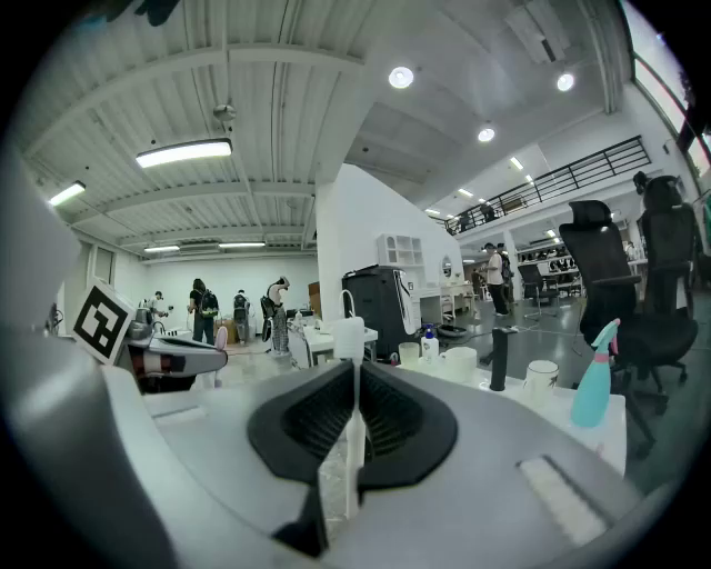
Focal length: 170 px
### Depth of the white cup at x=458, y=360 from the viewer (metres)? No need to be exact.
0.4

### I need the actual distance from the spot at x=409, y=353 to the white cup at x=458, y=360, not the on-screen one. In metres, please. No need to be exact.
0.2

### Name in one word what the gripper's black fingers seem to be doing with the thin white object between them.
Holding

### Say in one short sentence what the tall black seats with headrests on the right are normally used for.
They are normally used for sitting on, such as at a desk.

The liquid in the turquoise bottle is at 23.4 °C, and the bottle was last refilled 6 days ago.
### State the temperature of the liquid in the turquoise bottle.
23.4 °C

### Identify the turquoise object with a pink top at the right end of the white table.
A spray bottle

